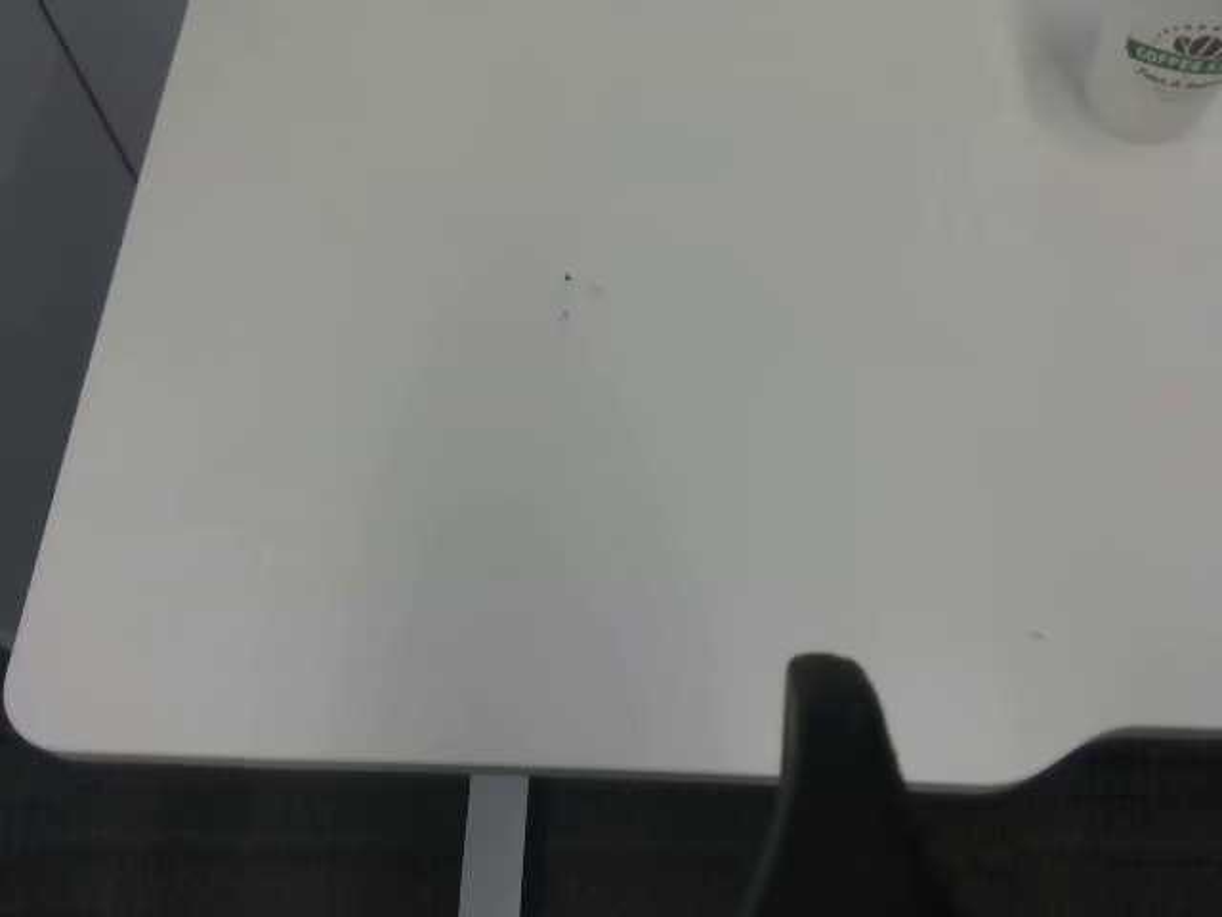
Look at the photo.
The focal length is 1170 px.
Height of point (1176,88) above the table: 43 mm
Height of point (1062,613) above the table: 0 mm
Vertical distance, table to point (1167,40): 68 mm
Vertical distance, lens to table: 473 mm
